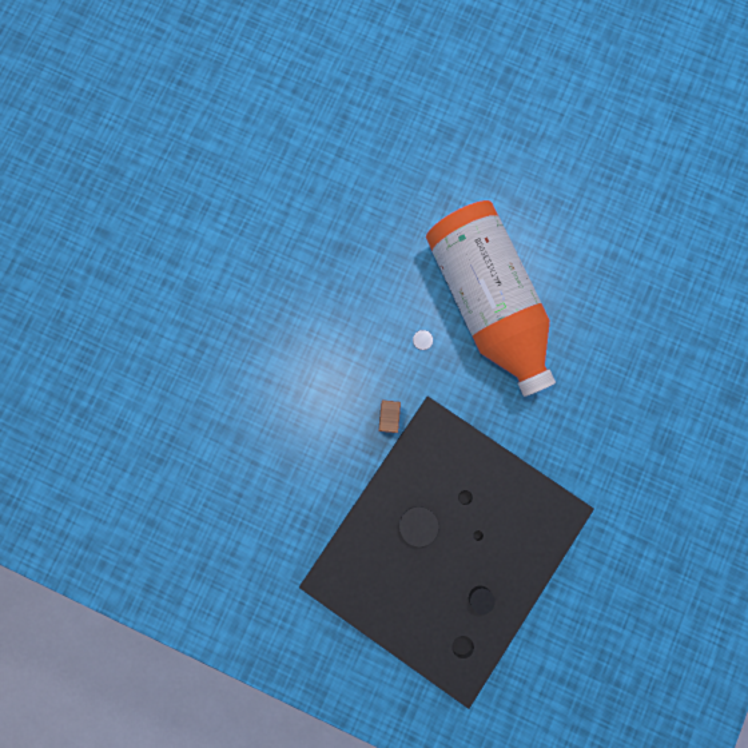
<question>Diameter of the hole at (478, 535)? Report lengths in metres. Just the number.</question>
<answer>0.01</answer>
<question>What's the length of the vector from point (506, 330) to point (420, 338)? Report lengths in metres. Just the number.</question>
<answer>0.09</answer>
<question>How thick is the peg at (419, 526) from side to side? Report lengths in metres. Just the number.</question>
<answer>0.03</answer>
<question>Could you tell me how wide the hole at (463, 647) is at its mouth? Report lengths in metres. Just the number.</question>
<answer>0.02</answer>
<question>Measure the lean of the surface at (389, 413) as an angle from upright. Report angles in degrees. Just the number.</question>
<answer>90</answer>
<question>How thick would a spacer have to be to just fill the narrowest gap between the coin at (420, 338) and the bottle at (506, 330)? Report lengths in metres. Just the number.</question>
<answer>0.04</answer>
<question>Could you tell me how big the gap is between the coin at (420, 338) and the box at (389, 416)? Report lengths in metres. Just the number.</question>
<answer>0.06</answer>
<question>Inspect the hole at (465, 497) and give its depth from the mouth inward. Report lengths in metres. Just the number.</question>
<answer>0.01</answer>
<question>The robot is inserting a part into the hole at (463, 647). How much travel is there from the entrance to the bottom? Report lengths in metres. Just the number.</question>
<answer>0.01</answer>
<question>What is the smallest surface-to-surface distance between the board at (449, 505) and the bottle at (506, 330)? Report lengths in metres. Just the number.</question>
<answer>0.05</answer>
